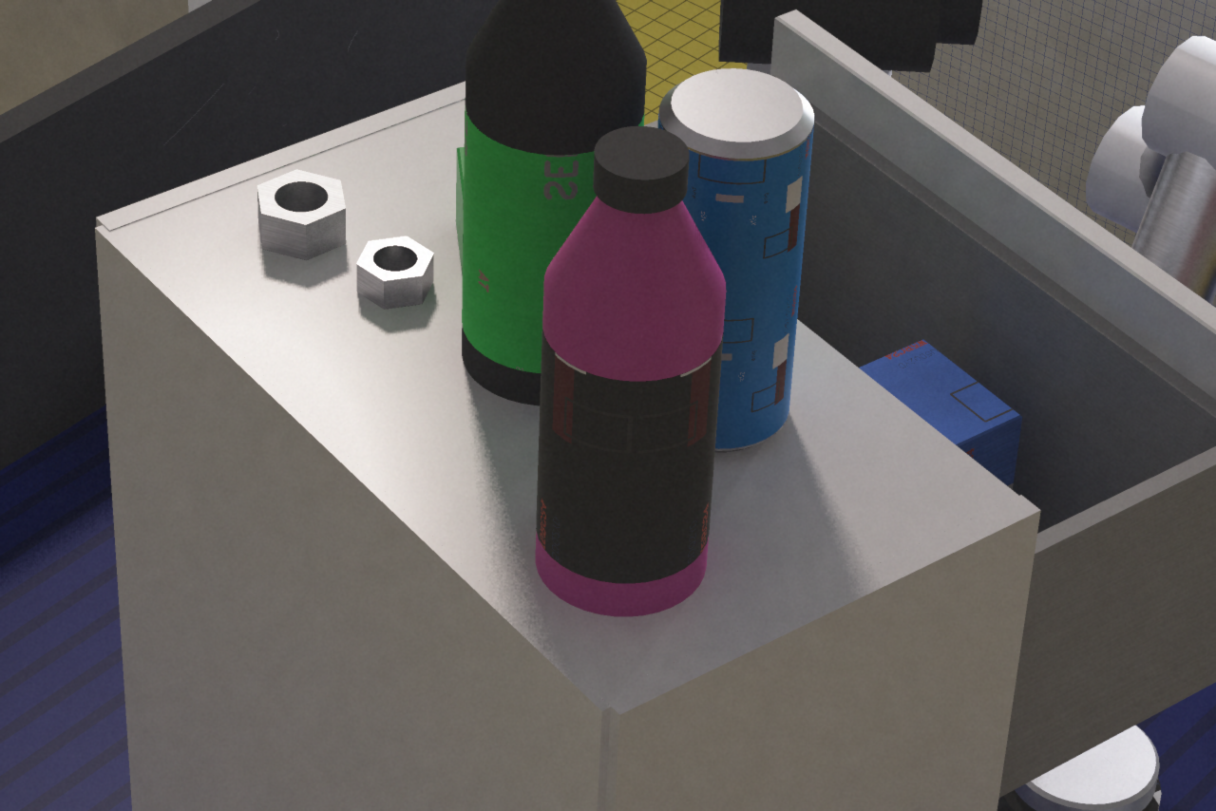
**Quick one: depth of the can at column 749, row 231?
(A) 4.0 feet
(B) 2.0 feet**
(A) 4.0 feet

**Estimate depth: the nut at column 395, row 273.
(A) 1.7 feet
(B) 2.7 feet
(C) 1.1 feet
(D) 4.4 feet**
(D) 4.4 feet

**which one is more distant point column 188, row 386 or the bottle at column 629, row 387
(A) the bottle at column 629, row 387
(B) point column 188, row 386**
(B) point column 188, row 386

**camera to point column 96, row 285 distance pls
(A) 14.6 feet
(B) 3.1 feet
(C) 6.7 feet**
(C) 6.7 feet

**Work out how far point column 493, row 329 is from the camera's viewpoint.
(A) 4.2 feet
(B) 7.8 feet**
(A) 4.2 feet

**Which one is deeper in the image, point column 599, row 529 or point column 1100, row 219?
(A) point column 599, row 529
(B) point column 1100, row 219**
(B) point column 1100, row 219

**Which one is more in the foreground, point column 873, row 656 or point column 1071, row 97?
(A) point column 1071, row 97
(B) point column 873, row 656**
(B) point column 873, row 656

**Roughly how far is the nut at column 395, row 273 from the can at column 749, row 231 in the actual scene?
(A) 0.1 feet
(B) 0.2 feet
(C) 0.6 feet
(D) 0.4 feet**
(C) 0.6 feet

